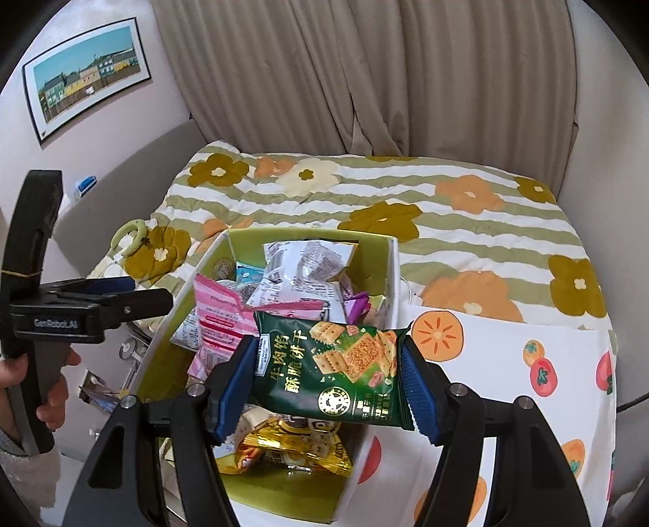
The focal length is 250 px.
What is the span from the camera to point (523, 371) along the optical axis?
0.256m

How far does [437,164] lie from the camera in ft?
3.108

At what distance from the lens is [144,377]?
0.221 metres

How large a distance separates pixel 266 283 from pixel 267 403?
0.167 metres

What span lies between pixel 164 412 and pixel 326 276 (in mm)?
223

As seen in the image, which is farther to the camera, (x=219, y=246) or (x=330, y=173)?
(x=330, y=173)

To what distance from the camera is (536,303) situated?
49.0 centimetres

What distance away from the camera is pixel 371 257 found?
1.063 ft

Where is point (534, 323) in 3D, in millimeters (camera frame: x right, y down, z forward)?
(533, 118, 462)

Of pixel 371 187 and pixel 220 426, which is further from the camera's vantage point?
pixel 371 187

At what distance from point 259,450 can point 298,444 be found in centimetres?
3.7

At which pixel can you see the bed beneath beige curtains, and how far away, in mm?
(406, 73), 803 mm

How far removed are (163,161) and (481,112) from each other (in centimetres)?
162.2

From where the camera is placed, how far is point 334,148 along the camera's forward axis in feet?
4.117

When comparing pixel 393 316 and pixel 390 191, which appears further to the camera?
pixel 390 191

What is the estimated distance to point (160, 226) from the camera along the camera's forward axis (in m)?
0.855

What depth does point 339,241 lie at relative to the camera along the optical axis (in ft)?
1.038

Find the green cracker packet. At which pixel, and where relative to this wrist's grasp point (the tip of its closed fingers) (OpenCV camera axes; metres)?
[333,365], offset (0.003, 0.003, -0.021)

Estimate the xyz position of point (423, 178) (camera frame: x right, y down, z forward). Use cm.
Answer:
(40.5, -40.9, 91.5)
